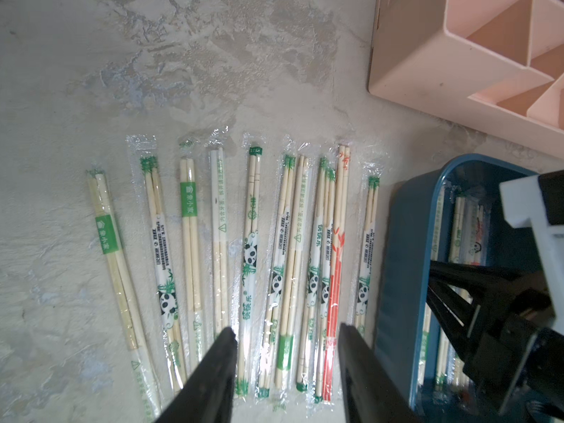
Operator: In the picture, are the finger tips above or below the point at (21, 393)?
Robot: above
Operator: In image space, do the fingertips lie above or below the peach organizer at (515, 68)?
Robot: below
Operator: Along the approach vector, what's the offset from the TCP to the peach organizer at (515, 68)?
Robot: 14.0 cm
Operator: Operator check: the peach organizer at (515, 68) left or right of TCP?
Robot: right
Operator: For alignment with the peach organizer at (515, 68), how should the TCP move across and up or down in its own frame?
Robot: 17.0 cm right, 9.4 cm up
